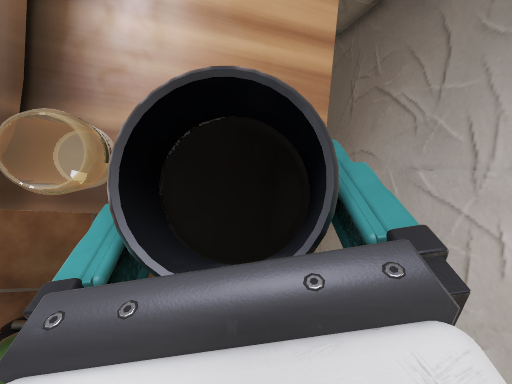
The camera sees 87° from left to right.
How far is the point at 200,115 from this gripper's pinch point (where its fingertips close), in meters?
0.041

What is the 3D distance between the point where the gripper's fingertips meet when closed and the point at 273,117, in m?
0.040

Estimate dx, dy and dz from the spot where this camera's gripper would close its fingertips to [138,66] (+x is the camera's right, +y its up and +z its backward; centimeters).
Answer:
(-8.7, 9.5, -6.9)

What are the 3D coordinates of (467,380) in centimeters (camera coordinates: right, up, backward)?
(3.2, -2.9, -4.1)

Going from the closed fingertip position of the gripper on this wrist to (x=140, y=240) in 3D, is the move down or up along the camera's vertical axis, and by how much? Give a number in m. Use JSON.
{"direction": "down", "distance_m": 0.026}

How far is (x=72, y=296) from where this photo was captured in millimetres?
68

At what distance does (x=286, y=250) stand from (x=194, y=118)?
0.275ft

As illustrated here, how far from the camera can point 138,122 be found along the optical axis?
0.093 metres

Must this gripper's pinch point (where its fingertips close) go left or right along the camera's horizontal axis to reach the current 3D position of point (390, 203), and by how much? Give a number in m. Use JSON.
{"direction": "right", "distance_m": 0.056}

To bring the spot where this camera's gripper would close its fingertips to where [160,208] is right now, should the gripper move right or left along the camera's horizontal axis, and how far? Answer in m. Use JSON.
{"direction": "left", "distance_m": 0.038}

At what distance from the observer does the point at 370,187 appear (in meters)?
0.101

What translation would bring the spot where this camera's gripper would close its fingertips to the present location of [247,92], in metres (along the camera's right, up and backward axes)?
(0.007, 0.030, 0.048)

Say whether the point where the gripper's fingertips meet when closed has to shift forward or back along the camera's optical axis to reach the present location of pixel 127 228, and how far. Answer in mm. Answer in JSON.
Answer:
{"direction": "back", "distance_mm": 64}

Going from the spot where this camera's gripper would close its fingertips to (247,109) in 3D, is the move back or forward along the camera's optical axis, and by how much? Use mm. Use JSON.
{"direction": "back", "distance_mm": 23}

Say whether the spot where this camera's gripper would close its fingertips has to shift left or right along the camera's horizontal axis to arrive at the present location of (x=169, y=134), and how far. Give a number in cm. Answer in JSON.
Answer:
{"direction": "left", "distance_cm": 3.0}

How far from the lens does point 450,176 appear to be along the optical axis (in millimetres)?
439

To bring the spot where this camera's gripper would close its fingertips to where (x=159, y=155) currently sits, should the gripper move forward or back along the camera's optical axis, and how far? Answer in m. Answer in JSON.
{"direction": "back", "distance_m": 0.027}

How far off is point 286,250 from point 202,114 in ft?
0.274

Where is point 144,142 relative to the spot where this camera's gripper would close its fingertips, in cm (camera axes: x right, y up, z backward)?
(-3.4, 1.1, 4.8)

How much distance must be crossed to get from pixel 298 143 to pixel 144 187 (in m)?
0.080
